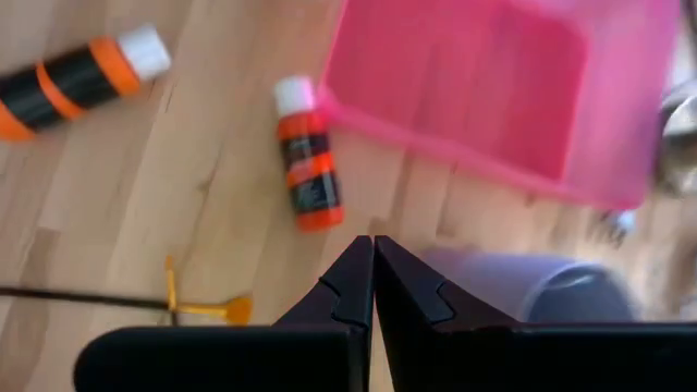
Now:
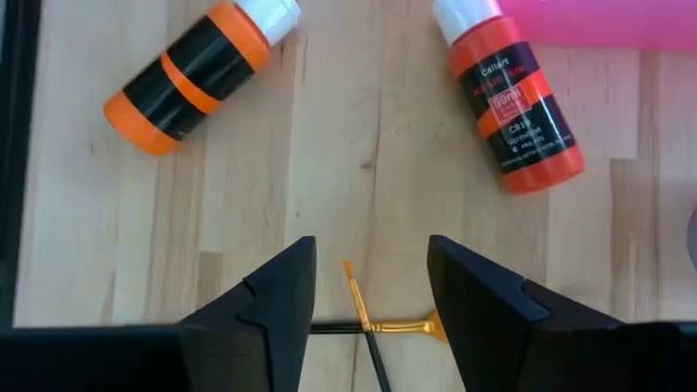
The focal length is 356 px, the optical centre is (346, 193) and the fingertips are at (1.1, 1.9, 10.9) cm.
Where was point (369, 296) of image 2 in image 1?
[182, 284]
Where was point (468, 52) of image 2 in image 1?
[288, 128]
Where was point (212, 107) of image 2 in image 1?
[75, 114]
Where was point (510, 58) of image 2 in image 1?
[311, 140]
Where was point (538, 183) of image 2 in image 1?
[314, 226]
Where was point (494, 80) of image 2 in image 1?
[299, 151]
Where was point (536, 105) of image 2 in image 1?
[320, 174]
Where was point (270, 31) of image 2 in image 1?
[142, 70]
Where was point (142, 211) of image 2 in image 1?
out of view
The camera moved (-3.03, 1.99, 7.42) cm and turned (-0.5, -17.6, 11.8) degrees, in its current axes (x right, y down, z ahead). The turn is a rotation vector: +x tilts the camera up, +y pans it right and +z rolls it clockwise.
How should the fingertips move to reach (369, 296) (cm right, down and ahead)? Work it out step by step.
Same point in image 1: (182, 284)
Lens distortion: small
Without the rotation = (182, 284) rotated by (0.5, 17.6, -11.8) degrees = (320, 292)
Parallax in x = 320 - 369 = -49 px
Pixels from centre = 320 - 346 = -26 px
Depth = (focal length * move right - pixels from centre * move ahead) / parallax = (356 * (-3.03) - (-26) * 7.42) / (-49) = (-1078.68 - (-192.92)) / (-49) = -885.76 / (-49) = 18.1 cm
Right of the camera = (x - centre x) * depth / focal length = (369 - 346) * 18.1 / 356 = 1.2 cm
Down from the camera = (y - centre y) * depth / focal length = (296 - 193) * 18.1 / 356 = 5.2 cm
Offset = (right, down, depth) - fingertips = (1.2, 5.2, 18.1) - (1.1, 1.9, 10.9) = (0.1, 3.3, 7.2) cm
Between the fingers? no
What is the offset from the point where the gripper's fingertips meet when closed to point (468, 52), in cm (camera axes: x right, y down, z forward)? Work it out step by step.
Same point in image 1: (288, 128)
Lens distortion: small
Without the rotation = (288, 128) rotated by (0.5, 17.6, -11.8) degrees = (385, 127)
Parallax in x = 385 - 468 = -83 px
Pixels from centre = 385 - 346 = 39 px
Depth = (focal length * move right - pixels from centre * move ahead) / parallax = (356 * (-3.03) - 39 * 7.42) / (-83) = (-1078.68 - 289.38) / (-83) = -1368.06 / (-83) = 16.5 cm
Right of the camera = (x - centre x) * depth / focal length = (468 - 346) * 16.5 / 356 = 5.7 cm
Down from the camera = (y - centre y) * depth / focal length = (52 - 193) * 16.5 / 356 = -6.5 cm
Offset = (right, down, depth) - fingertips = (5.7, -6.5, 16.5) - (1.1, 1.9, 10.9) = (4.6, -8.4, 5.6) cm
Between the fingers? no
